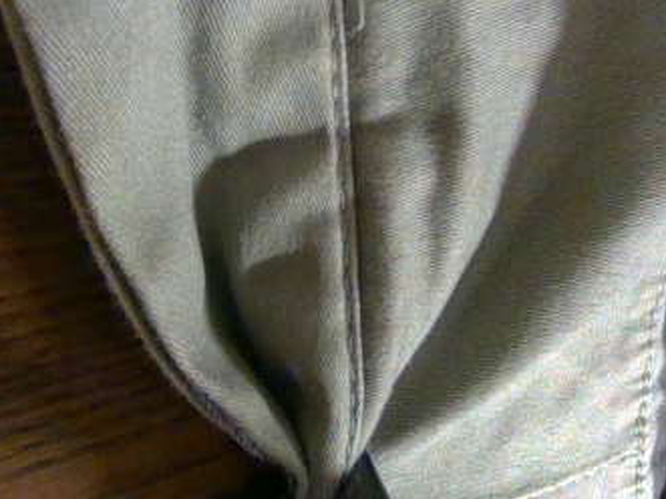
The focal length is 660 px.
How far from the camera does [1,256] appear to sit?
2.93 inches

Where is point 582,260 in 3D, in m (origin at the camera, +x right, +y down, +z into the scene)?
(0.039, 0.002, 0.102)

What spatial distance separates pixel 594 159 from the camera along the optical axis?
103mm

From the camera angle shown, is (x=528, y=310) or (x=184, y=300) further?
(x=528, y=310)

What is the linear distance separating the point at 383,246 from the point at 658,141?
51mm

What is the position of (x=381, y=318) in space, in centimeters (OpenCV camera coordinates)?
(0.6, 0.9, 8.8)

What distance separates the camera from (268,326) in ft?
0.275

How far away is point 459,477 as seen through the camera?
104 millimetres

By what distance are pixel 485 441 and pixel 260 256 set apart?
0.050m

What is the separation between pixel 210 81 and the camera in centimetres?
7.7

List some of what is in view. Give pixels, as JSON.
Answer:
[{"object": "shorts", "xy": [481, 190]}]

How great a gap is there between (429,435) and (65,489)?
0.051 m

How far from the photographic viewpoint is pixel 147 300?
76 millimetres

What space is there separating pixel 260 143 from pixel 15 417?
45 mm

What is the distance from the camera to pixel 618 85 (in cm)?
10.4

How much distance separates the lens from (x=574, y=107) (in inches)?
4.08

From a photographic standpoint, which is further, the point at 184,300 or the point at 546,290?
the point at 546,290

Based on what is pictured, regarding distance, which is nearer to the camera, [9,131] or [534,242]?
[9,131]
